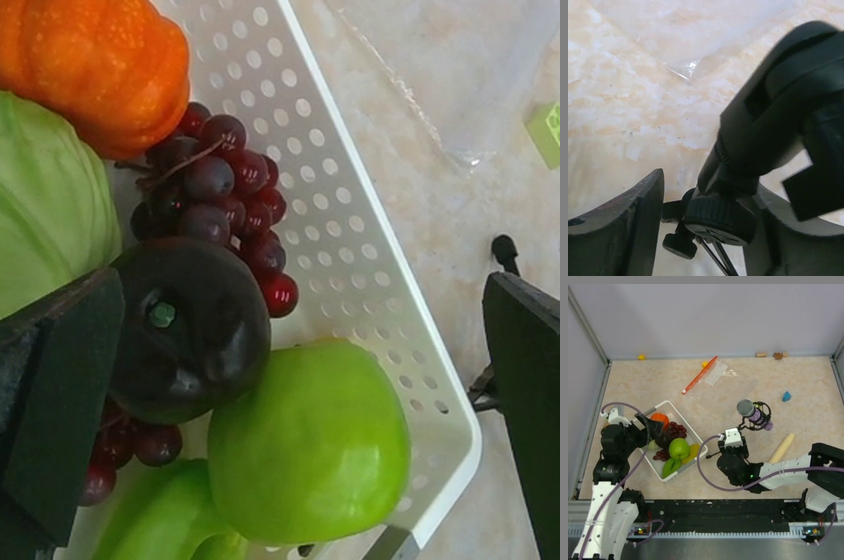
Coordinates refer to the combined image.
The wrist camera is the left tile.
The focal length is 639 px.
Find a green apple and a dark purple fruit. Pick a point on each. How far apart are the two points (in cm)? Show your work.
Green apple: at (311, 442), depth ≈ 21.7 cm
Dark purple fruit: at (186, 325), depth ≈ 20.0 cm
Difference across the image ≈ 5.9 cm
Depth difference = 21.7 − 20.0 = 1.7 cm
Total distance = √(difference across the image² + depth difference²) = √(5.9² + 1.7²) = 6.1 cm
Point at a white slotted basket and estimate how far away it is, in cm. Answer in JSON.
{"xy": [282, 45], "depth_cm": 28.2}
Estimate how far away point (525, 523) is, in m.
0.457
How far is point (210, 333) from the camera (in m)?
0.200
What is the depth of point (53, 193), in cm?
19.7
